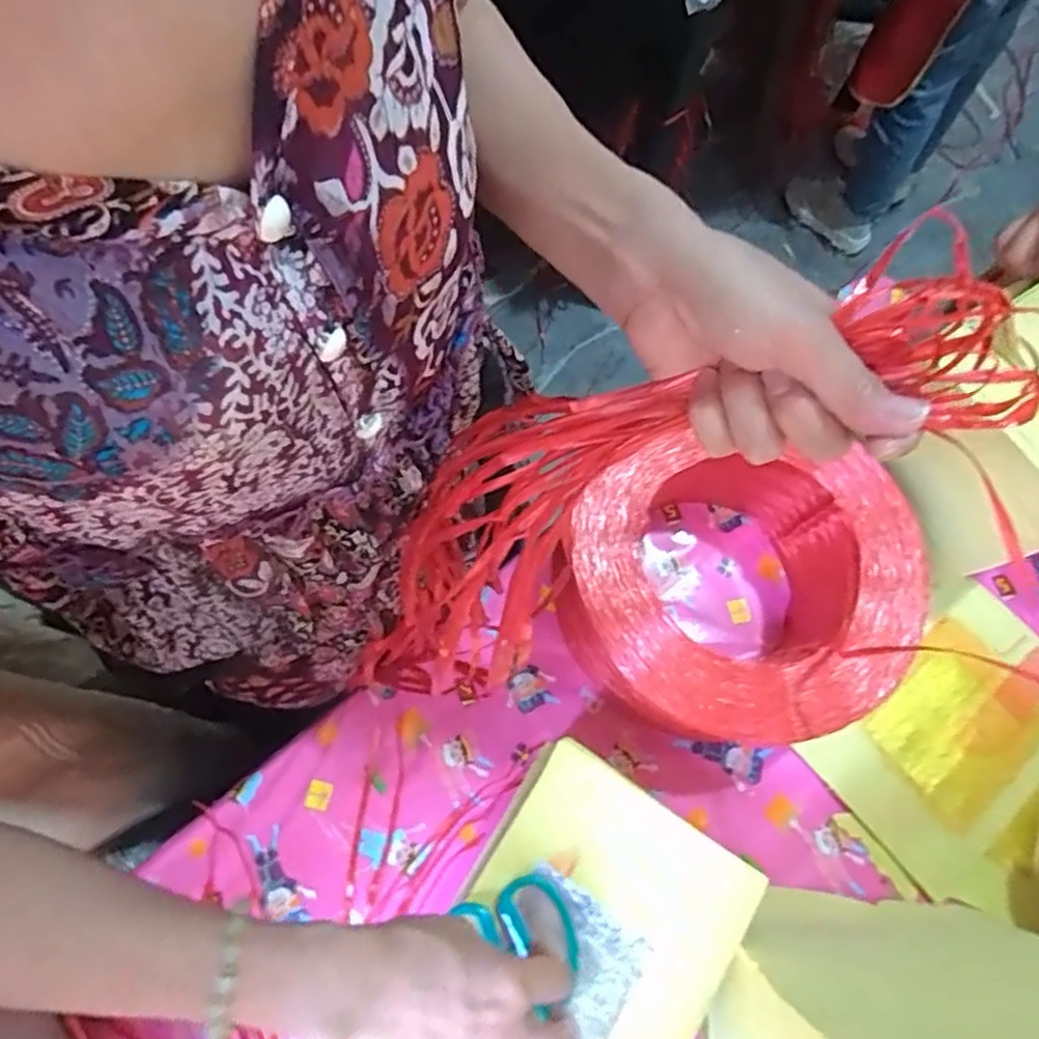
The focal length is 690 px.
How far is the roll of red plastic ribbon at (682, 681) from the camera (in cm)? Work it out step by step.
Endpoints: (555, 599), (931, 597)
Actual size ≈ 30.5 cm
Apparent size = √((931 - 555)² + (599 - 597)²) = 376 px
Depth = focal length × actual size / apparent size = 690 × 30.5 / 376 = 56.0 cm
